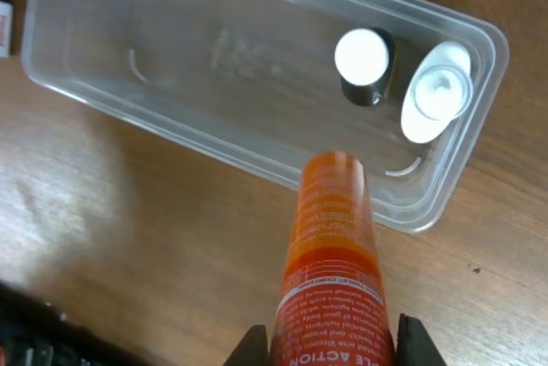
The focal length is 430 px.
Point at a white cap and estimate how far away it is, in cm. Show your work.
Position in the image: (362, 53)
Edge pixels: (362, 28), (362, 85)
Size in the image = 85 - 28 = 57 px
True size ~ 3.2 cm
Distance = focal length * true size / size in the image = 430 * 3.2 / 57 = 24.1 cm
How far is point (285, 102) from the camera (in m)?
0.378
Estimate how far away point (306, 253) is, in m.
0.106
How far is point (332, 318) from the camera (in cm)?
8.3
